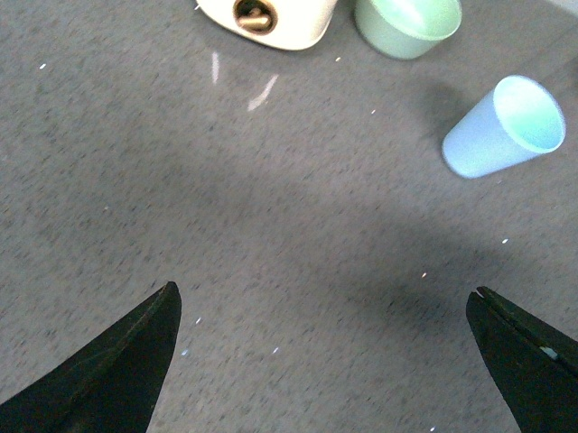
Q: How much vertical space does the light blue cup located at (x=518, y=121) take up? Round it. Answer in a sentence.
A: In this pose, the height of the light blue cup located at (x=518, y=121) is 8cm.
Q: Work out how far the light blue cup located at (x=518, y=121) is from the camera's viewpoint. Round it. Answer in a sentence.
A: The light blue cup located at (x=518, y=121) has a depth from the camera of 35cm.
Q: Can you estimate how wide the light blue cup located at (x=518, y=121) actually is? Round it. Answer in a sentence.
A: In reality, the light blue cup located at (x=518, y=121) is 7cm wide.
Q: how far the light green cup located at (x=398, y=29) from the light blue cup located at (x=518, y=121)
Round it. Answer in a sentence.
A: The light blue cup located at (x=518, y=121) lies at a distance from the light green cup located at (x=398, y=29) of about 15cm.
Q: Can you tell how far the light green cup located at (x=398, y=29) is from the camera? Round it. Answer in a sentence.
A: The camera sees the light green cup located at (x=398, y=29) at a depth of 36cm.
